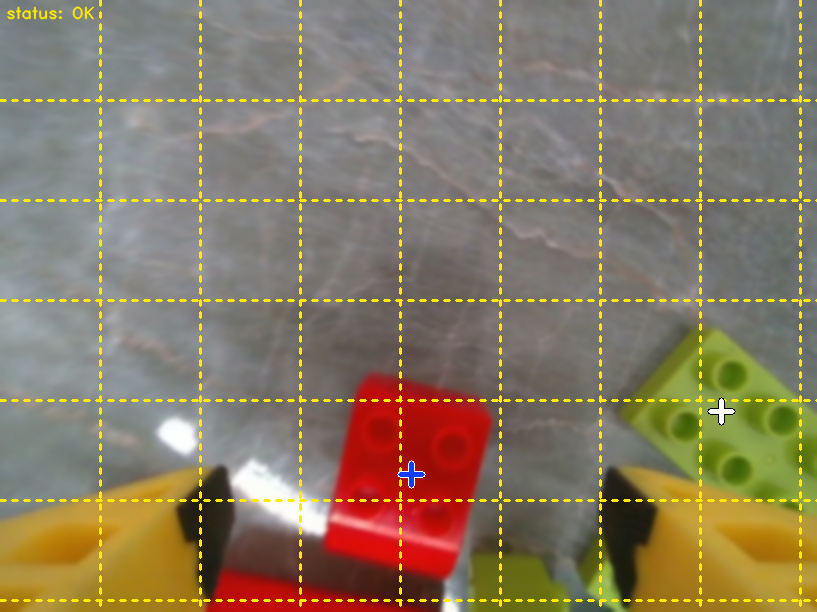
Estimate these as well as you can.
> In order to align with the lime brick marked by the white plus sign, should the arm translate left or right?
Right
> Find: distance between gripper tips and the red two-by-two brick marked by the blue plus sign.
1.9 cm
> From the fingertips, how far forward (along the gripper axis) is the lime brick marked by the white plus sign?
2.8 cm
